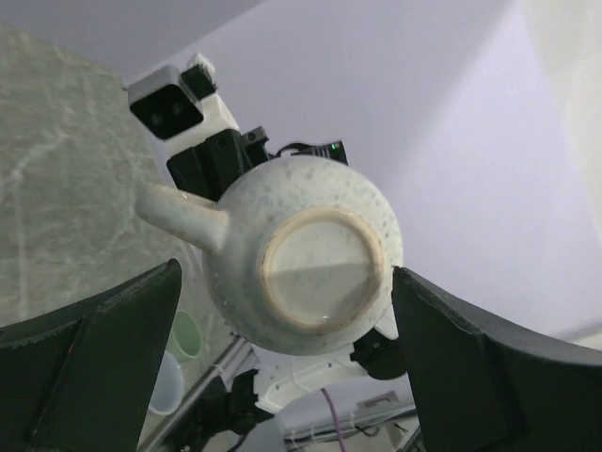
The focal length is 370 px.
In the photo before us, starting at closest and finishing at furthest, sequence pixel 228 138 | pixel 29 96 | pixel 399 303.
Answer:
pixel 399 303, pixel 228 138, pixel 29 96

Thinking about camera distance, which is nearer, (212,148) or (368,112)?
(212,148)

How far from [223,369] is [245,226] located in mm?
748

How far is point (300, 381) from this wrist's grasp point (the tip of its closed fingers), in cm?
49.0

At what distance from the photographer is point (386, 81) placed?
82.7 centimetres

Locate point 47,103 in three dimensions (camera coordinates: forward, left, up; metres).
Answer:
(0.627, 0.435, 0.216)

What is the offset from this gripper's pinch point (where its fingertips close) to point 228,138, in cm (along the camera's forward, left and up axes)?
(10.5, 4.4, 8.0)

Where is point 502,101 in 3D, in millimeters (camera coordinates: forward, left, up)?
(802, -447, 280)

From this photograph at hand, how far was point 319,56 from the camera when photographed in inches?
33.06

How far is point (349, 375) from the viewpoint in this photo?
21.61 inches

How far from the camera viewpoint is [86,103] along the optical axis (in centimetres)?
72.2

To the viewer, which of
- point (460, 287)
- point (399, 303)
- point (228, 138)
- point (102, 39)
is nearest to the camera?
point (399, 303)

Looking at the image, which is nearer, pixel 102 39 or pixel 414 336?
pixel 414 336

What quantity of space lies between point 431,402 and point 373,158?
0.797 meters

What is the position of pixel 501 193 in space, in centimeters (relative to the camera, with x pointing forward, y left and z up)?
(83.2, -46.0, 7.9)

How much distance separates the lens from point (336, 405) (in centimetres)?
94.0

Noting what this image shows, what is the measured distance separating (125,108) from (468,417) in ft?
3.088

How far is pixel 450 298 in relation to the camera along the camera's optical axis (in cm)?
10.6

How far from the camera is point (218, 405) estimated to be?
650 mm

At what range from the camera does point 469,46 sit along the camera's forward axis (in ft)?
2.602

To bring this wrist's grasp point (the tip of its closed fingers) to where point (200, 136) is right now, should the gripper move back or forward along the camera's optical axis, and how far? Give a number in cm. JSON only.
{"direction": "forward", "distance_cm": 13.2}

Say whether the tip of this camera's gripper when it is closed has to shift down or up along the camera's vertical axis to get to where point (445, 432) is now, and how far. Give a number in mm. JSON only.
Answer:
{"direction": "down", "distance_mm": 35}

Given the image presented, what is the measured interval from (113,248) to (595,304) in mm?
1045

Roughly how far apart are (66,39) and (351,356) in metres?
0.778

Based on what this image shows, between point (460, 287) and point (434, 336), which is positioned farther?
point (460, 287)

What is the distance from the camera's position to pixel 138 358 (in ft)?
0.368

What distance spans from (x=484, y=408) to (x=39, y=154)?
2.244ft
